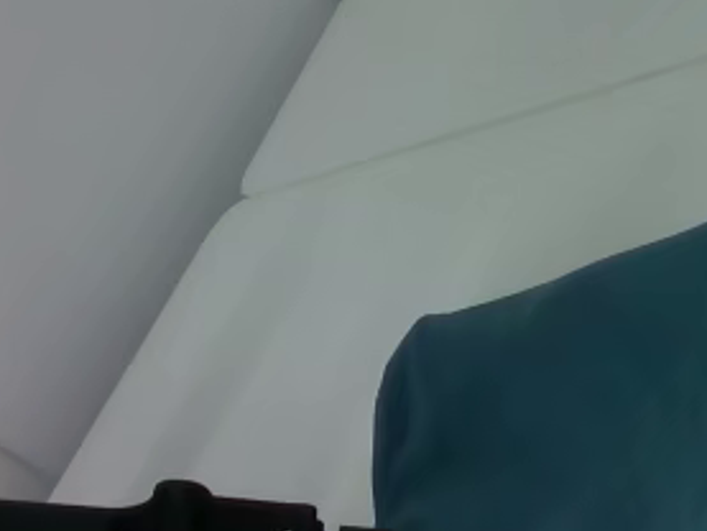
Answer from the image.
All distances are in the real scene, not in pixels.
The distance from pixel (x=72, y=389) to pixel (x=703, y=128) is 0.566 metres.
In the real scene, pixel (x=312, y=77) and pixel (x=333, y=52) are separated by 0.024 metres, point to point.
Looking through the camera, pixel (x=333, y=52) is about 1.097 metres away.
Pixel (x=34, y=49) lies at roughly 1.072 metres from the camera.
